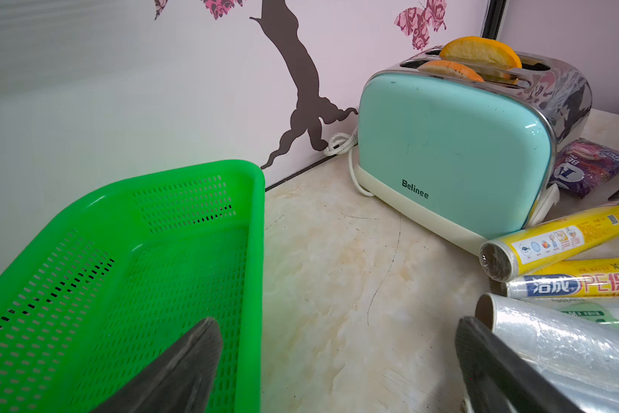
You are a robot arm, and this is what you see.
Tapping the toaster on its right edge sends it which way, toward the centre or away from the centre of the image?
toward the centre
The toaster would fall on which page of a book spread, left or right, if the image is printed as-is?
right
Which side edge of the image, left or right, would the green basket at [147, 257] reach first if pushed sideways along the shortest route out?
left
